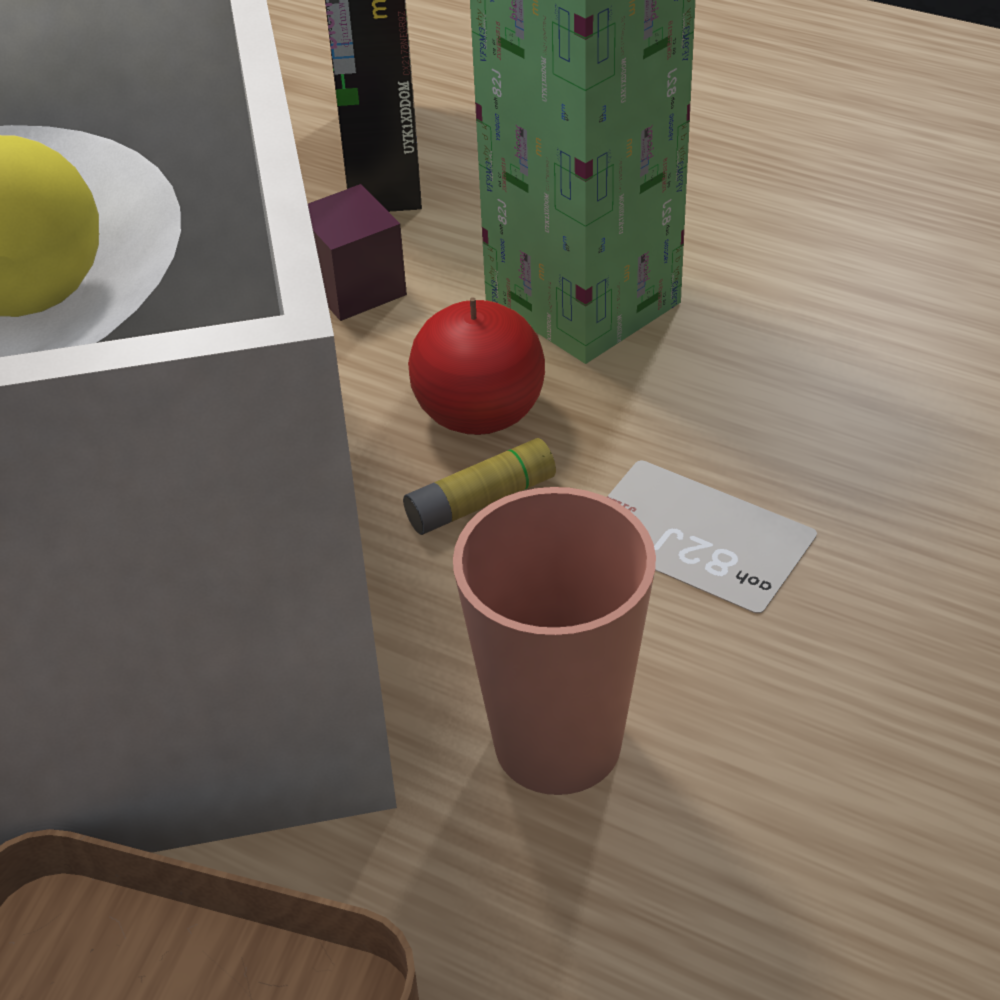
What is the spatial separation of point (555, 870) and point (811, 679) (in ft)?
0.427

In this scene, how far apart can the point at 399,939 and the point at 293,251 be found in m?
0.223

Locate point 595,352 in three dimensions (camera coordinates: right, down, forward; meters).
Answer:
(0.044, -0.068, 0.794)

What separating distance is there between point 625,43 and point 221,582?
30.3 centimetres

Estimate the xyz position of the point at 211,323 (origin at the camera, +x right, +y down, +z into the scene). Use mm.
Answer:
(-129, -79, 764)

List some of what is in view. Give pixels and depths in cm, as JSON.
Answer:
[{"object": "battery", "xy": [479, 486], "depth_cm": 71.6}, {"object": "card", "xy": [713, 536], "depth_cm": 71.2}]

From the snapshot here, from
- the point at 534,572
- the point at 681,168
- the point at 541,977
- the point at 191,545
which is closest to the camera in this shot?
the point at 191,545

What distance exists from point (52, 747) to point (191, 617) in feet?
0.242

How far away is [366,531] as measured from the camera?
0.722m

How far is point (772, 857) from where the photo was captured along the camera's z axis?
60.1cm

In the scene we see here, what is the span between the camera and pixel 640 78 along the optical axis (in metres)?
0.713

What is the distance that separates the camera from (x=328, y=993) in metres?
0.566

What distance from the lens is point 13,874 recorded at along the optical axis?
0.593 metres

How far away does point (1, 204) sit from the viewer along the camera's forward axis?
0.544 m

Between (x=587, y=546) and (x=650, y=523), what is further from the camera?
(x=650, y=523)

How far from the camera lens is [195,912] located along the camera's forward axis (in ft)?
1.935

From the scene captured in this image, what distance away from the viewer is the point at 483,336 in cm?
72.7

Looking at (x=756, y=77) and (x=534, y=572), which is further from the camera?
(x=756, y=77)
